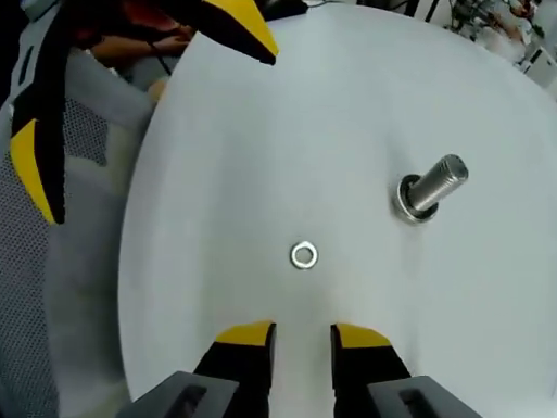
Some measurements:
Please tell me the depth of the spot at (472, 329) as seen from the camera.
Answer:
5 inches
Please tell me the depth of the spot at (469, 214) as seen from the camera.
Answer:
6 inches
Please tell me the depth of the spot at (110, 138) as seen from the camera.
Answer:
7 inches
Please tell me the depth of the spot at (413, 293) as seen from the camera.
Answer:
5 inches
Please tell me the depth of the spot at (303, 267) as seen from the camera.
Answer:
6 inches
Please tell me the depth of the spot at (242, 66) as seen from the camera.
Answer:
9 inches
